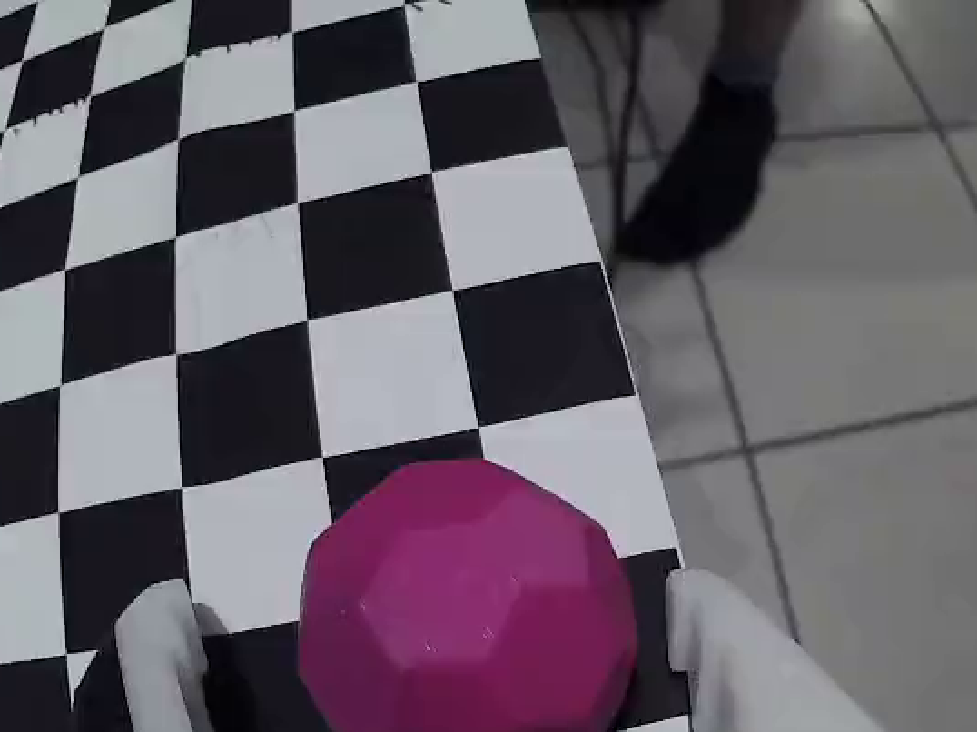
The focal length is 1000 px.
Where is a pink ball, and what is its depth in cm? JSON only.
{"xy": [467, 618], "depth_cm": 8.3}
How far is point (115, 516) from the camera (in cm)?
11.9
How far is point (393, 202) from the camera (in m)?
0.138
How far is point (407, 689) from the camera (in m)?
0.082
